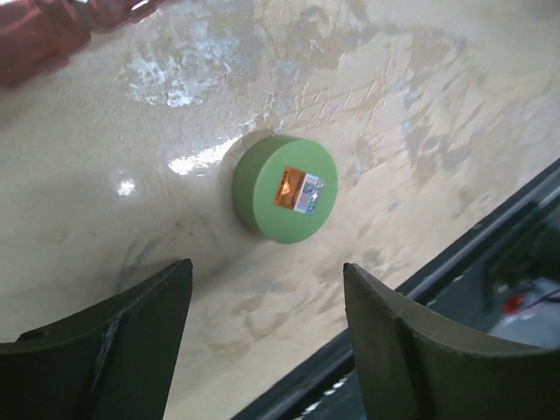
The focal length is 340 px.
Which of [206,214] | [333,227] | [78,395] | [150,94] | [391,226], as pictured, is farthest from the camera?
[391,226]

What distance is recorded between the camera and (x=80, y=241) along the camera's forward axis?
12.5 cm

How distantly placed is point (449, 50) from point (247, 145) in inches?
6.30

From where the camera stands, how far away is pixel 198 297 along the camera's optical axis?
161 millimetres

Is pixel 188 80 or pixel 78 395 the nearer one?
pixel 78 395

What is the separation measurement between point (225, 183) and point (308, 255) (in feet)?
0.233

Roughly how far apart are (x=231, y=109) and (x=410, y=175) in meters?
0.142

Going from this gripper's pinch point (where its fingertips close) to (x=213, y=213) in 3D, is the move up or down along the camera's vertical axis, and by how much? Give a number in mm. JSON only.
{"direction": "up", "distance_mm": 24}

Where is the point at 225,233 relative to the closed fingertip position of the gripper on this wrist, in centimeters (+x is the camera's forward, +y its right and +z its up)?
(1.2, -2.0, 1.5)

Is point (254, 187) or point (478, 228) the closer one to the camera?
point (254, 187)

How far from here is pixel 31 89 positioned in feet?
0.342

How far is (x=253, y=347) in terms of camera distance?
0.192 m

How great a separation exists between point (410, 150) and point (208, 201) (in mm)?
144

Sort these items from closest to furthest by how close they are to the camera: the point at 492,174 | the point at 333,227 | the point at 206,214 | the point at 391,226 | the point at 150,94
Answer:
the point at 150,94 → the point at 206,214 → the point at 333,227 → the point at 391,226 → the point at 492,174

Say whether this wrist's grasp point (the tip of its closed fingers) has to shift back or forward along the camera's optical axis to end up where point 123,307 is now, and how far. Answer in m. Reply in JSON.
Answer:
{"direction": "back", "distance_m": 0.058}

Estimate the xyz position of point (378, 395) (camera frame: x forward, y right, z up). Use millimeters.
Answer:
(95, 26, -51)

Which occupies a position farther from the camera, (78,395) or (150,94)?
(150,94)

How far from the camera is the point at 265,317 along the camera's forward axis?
7.52 inches

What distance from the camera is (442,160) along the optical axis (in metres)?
0.252

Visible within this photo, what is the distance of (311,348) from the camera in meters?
0.224

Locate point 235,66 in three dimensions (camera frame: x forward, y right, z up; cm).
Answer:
(14.1, -2.1, 6.0)

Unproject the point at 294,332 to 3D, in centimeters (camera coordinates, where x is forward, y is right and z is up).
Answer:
(20.9, 0.5, -7.3)

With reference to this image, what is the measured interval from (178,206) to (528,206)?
0.407 metres

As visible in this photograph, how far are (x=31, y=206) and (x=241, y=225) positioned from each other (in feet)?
0.272

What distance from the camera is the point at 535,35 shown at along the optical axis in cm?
28.3

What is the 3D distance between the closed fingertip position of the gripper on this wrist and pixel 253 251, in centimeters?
2.6

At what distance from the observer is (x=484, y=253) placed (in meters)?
0.341
